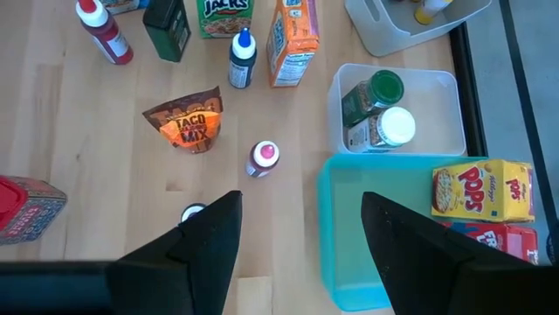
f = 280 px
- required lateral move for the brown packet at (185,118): left
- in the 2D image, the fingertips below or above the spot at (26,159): below
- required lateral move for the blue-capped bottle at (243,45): left
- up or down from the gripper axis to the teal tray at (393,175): down
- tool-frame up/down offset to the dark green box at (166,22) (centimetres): up 9
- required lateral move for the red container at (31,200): left
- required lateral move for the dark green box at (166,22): left
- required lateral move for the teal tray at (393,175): right
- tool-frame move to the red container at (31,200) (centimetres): left 26, then down 9, then forward 16
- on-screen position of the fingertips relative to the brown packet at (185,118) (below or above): below
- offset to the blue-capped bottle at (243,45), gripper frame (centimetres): left 5, then up 6, then forward 26
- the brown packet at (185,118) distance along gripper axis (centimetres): 21
